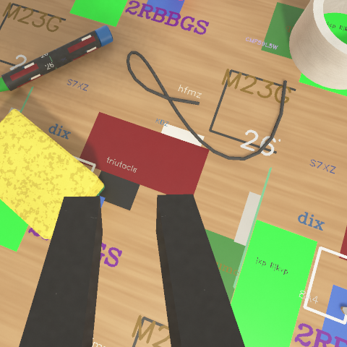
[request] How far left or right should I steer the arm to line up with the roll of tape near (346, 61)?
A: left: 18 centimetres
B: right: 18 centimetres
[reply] B
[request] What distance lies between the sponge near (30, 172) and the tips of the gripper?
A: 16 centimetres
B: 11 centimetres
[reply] A
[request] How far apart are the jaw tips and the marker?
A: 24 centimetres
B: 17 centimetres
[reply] A
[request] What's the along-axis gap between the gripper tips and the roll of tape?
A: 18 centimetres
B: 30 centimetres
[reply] A
